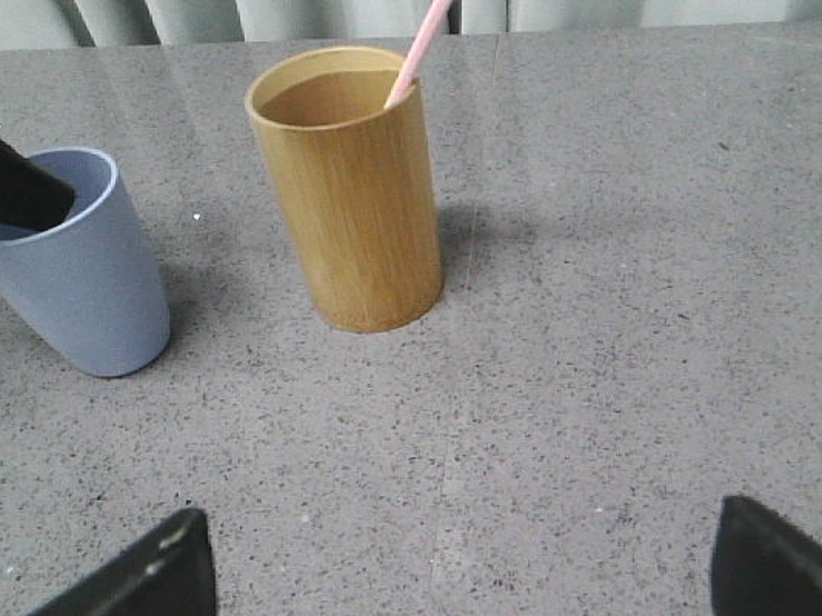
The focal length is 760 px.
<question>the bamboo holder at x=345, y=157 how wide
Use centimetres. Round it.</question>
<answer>Close to 8 cm.</answer>
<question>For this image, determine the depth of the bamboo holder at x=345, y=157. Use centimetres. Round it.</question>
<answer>34 cm or so.</answer>
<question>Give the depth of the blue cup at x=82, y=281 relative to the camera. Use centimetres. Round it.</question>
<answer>36 cm from the camera.</answer>
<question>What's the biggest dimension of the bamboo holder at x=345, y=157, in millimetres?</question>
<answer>I'd guess 146 mm.</answer>
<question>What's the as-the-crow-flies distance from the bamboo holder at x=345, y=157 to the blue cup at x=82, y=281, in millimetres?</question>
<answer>My estimate is 139 mm.</answer>
